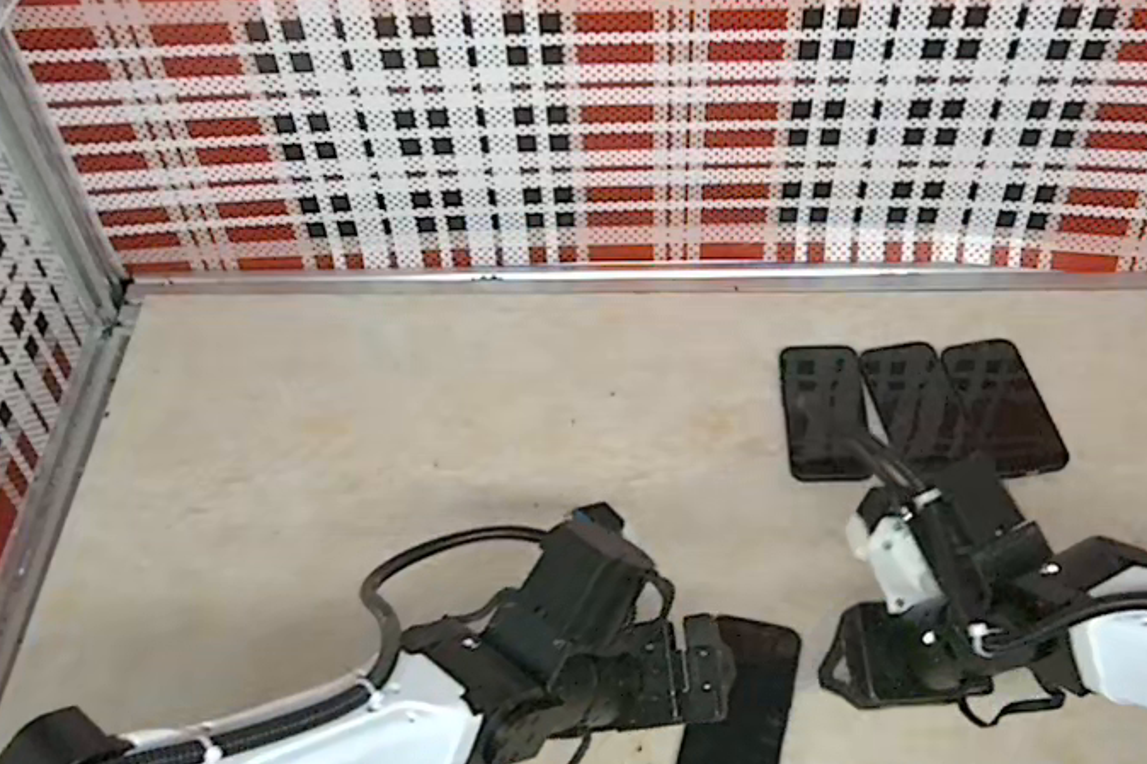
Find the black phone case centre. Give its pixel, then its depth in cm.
(829, 433), 113.2 cm
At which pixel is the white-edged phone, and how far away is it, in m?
(996, 390), 1.145 m
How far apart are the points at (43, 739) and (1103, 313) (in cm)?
104.0
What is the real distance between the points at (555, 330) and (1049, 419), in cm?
46.6
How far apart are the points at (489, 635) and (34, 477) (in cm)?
65.7
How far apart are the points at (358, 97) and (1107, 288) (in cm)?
75.1
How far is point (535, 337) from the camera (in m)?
1.204
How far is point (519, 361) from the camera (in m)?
1.180
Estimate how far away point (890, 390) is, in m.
1.154
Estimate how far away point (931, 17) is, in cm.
106.9
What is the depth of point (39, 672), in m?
0.976
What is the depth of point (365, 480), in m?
1.089
